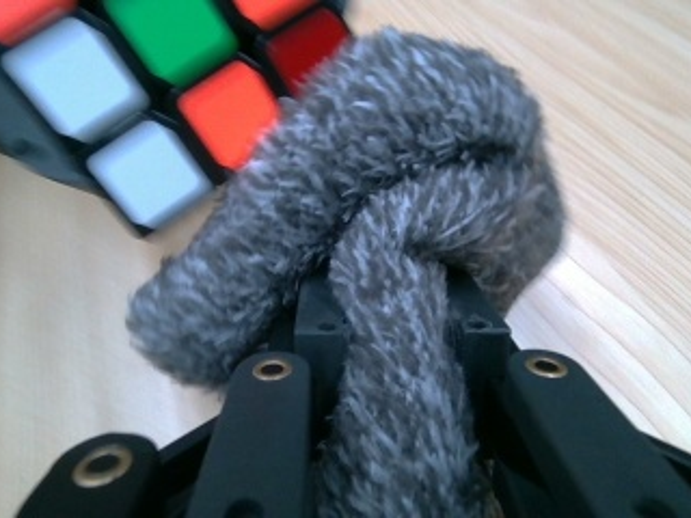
- Say whether the surface at column 195, row 396 sits closer to the lens than the surface at column 102, row 443 does. Answer yes or no.
- No.
- Depth estimate for the surface at column 676, row 236, please. In meters, please.
- 0.198 m.
- The surface at column 7, row 260 vs the surface at column 532, row 24, which is nearer the lens?
- The surface at column 7, row 260.
- how far away is the surface at column 102, row 443 from the surface at column 441, row 342
In meters, please.
- 0.050 m.
- Quick one: depth of the surface at column 376, row 335? In meters, please.
- 0.075 m.
- What is the direct line distance between the surface at column 195, row 396 and the surface at column 7, row 260? In meters, please.
- 0.118 m.
- Let me check the distance from the surface at column 532, row 24 to the surface at column 676, row 236. In meters, please.
- 0.175 m.
